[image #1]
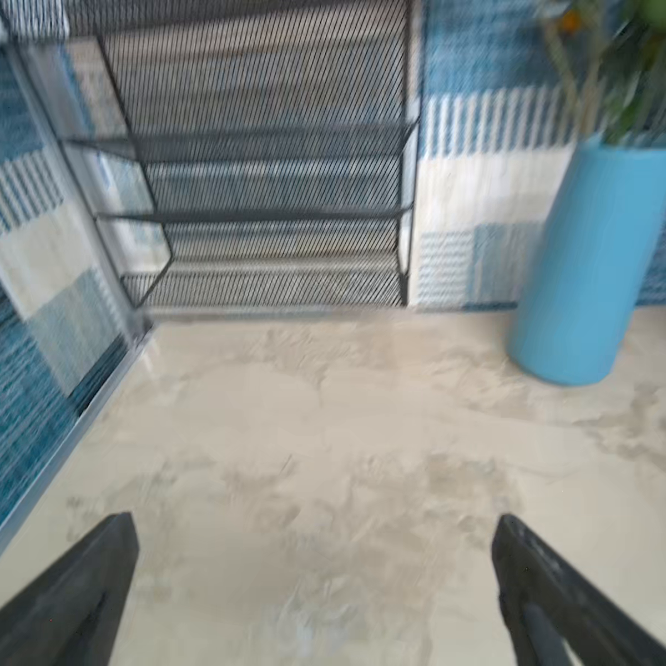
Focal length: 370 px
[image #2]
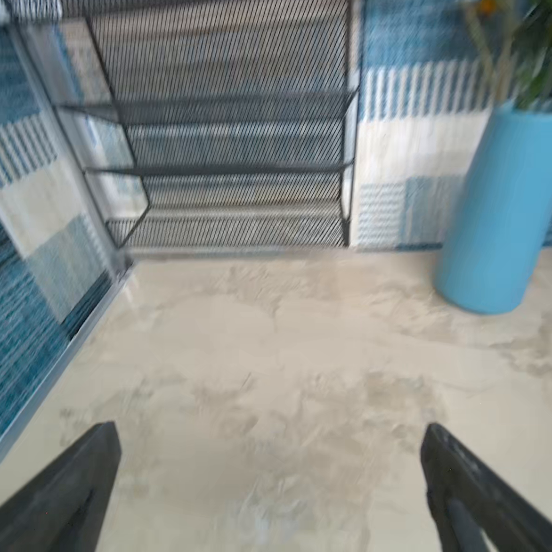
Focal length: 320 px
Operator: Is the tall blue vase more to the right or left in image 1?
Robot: Right.
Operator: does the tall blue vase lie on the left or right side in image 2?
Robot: Right.
